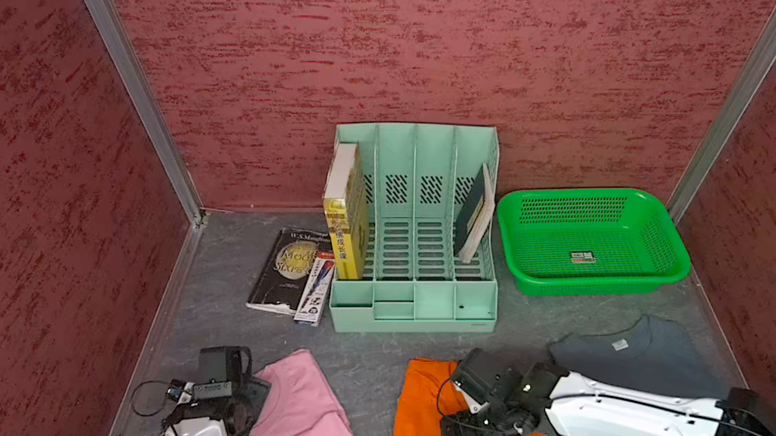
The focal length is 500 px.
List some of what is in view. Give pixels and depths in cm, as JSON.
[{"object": "green plastic basket", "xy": [556, 243], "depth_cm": 117.1}, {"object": "black book with gold emblem", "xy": [279, 284], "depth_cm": 106.8}, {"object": "thin book in organizer", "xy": [475, 219], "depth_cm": 103.2}, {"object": "white red blue booklet", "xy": [316, 286], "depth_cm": 104.7}, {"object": "mint green file organizer", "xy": [432, 214], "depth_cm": 117.2}, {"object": "yellow book", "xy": [347, 214], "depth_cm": 89.7}]
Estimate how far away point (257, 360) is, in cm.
97.1
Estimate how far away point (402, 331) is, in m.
1.020
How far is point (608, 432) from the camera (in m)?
0.544
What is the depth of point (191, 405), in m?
0.640
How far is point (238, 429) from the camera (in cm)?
65.2
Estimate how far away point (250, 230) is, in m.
1.196
